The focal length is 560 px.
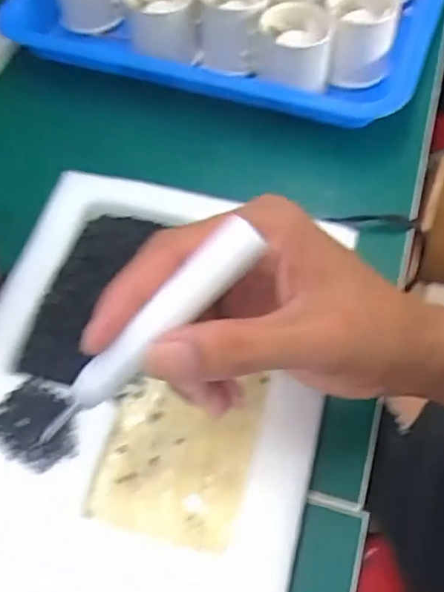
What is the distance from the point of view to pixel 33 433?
264 millimetres

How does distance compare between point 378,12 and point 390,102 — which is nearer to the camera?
point 390,102

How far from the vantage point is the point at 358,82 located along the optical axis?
1.448 ft

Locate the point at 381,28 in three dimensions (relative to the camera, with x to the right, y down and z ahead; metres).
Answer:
(0.114, -0.190, 0.411)

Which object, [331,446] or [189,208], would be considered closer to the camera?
[331,446]

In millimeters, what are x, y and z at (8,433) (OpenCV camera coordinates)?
(-103, 67, 266)

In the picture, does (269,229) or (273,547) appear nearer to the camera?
(269,229)

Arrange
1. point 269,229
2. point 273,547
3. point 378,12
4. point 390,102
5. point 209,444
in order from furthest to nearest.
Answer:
point 378,12
point 390,102
point 209,444
point 273,547
point 269,229

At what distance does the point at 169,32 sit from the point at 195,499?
0.356 meters

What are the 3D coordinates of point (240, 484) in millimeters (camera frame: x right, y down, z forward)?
(9, 90, 258)

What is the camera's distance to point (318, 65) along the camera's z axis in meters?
0.445

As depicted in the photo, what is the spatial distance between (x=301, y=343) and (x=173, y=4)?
1.121 feet

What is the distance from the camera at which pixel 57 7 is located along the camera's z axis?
47.3 cm

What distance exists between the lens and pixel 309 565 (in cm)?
25.6

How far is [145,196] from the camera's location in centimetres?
34.5

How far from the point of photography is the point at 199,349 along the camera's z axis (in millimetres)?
198

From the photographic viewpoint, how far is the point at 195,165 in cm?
43.7

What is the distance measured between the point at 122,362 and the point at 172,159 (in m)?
0.262

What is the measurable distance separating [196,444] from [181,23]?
12.71 inches

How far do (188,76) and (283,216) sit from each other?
22.7cm

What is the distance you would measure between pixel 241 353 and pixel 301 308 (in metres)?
0.029

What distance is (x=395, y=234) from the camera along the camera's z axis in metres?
0.372

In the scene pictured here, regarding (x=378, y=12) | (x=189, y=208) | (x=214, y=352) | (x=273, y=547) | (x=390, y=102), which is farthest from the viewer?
(x=378, y=12)
